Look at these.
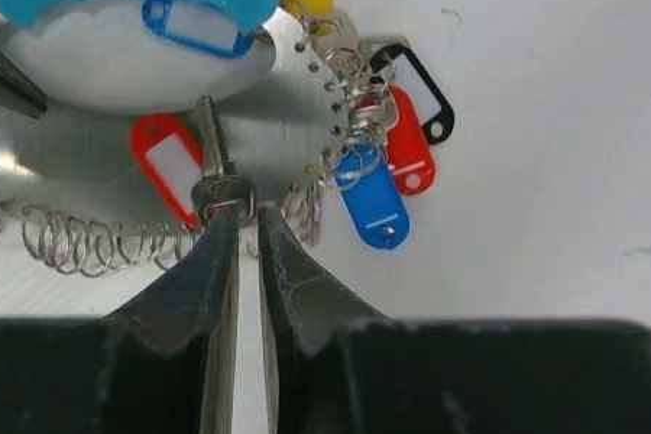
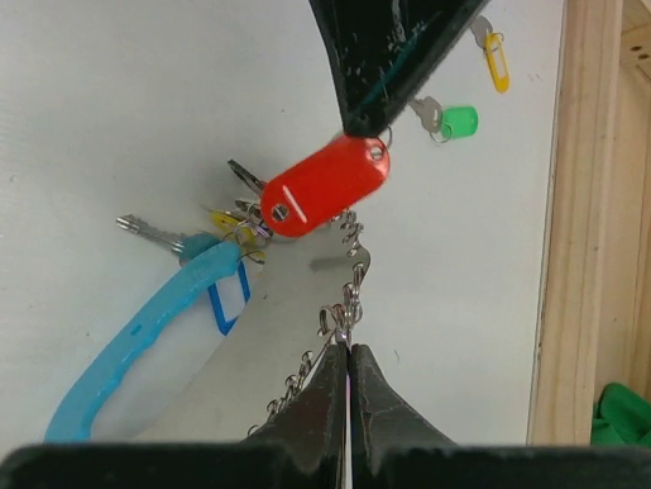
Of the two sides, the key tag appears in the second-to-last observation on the left.
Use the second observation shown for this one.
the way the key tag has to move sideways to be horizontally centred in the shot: left.
